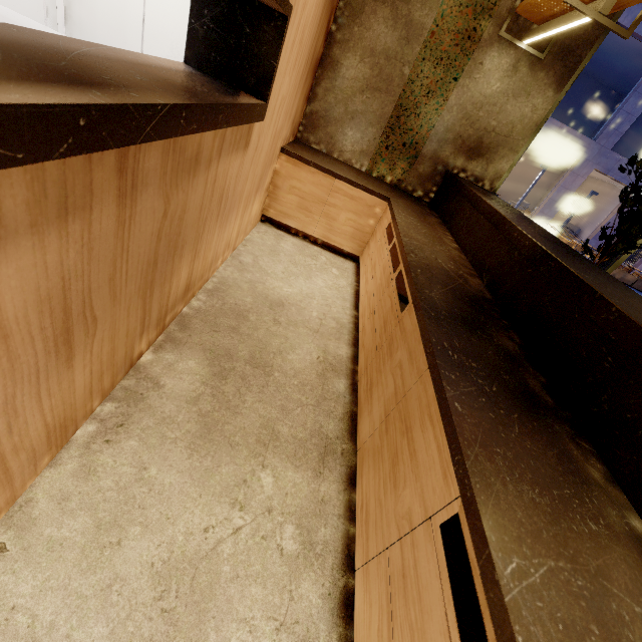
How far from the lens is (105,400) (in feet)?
4.68

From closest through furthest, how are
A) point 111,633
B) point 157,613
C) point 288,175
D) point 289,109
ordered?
1. point 111,633
2. point 157,613
3. point 289,109
4. point 288,175

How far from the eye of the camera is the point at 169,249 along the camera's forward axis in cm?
147

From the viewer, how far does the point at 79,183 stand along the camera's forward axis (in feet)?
2.60

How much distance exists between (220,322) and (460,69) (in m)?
3.52

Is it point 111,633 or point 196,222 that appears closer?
point 111,633

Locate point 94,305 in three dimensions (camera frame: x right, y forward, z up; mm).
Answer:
(-750, 1064, 52)

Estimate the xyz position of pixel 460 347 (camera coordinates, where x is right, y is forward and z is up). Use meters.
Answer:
(0.59, 1.36, -0.11)

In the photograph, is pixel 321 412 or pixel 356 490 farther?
pixel 321 412

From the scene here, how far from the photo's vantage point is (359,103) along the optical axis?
11.6 ft

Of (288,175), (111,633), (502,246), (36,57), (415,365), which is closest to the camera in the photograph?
(36,57)

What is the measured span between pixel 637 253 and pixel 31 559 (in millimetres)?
57164

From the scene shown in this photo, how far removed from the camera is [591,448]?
1.15 m

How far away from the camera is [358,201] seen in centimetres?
333

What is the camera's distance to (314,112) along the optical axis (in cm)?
362

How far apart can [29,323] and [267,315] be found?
157 cm

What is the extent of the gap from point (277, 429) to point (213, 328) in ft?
2.57

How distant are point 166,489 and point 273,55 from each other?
86.6 inches

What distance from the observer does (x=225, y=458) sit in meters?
1.44

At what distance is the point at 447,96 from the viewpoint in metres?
3.41

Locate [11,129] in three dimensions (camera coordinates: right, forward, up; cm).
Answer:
(-51, 53, 32)

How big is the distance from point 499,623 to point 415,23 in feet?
14.2

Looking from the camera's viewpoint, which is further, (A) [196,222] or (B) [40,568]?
(A) [196,222]
